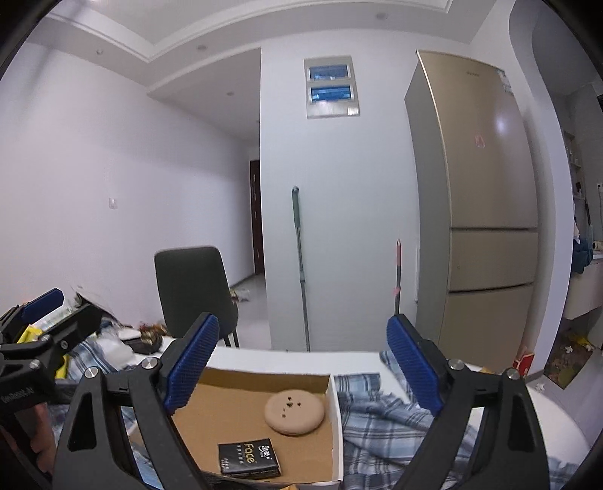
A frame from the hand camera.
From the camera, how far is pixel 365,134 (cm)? 121.4 cm
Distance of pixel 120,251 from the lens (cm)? 151.0 cm
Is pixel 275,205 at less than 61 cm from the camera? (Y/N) N
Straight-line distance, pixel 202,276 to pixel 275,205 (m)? 0.619 m
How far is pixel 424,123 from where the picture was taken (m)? 0.858 m
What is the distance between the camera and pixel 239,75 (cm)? 166.7 cm
